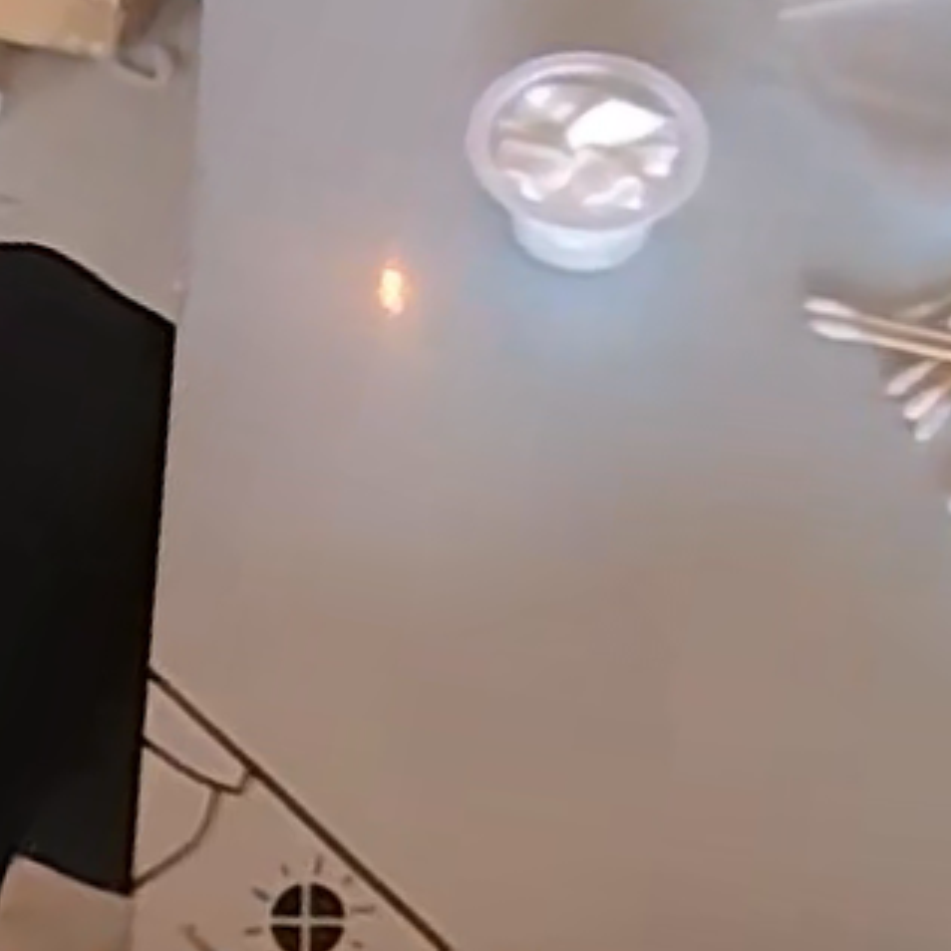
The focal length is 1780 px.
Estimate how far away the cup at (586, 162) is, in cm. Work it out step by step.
Opposite edges: (466, 156), (708, 156)
Actual span ~ 5.8 cm
Apparent span = 708 - 466 = 242 px
Distance from the camera = focal length * actual span / apparent span = 1780 * 5.8 / 242 = 42.7 cm
